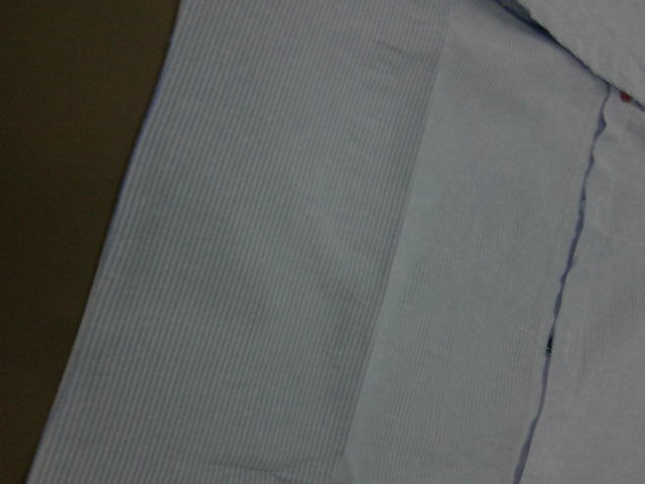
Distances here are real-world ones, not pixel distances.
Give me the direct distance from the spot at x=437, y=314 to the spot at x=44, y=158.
7.9 in
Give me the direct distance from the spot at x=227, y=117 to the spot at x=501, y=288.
7.2 in
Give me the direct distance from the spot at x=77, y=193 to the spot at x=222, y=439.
4.8 in
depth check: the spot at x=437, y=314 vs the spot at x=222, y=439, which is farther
the spot at x=437, y=314
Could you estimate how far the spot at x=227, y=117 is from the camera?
8.3 in
